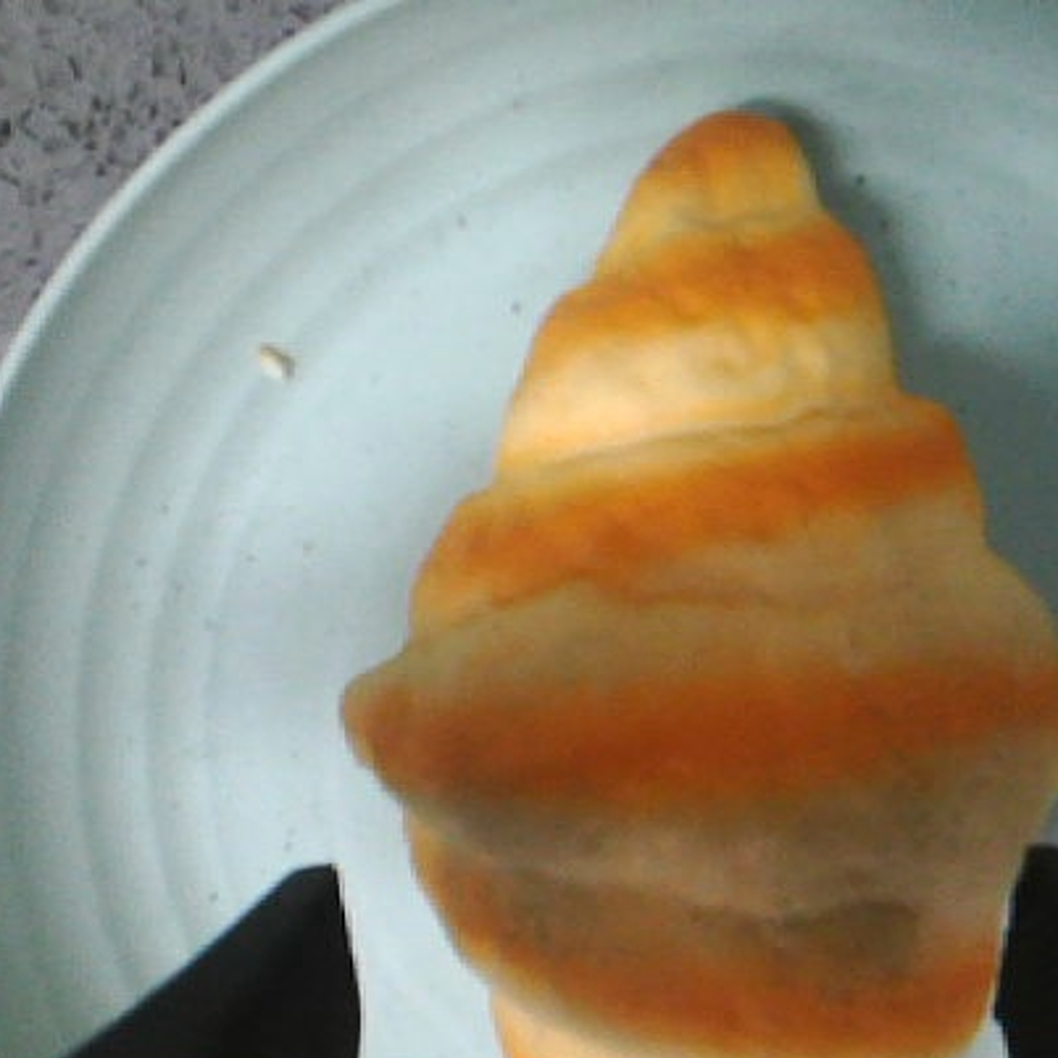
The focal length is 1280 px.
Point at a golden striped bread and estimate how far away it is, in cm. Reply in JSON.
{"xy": [719, 722], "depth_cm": 13.0}
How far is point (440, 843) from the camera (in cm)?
14.5
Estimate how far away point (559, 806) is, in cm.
13.1
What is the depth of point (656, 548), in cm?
13.6
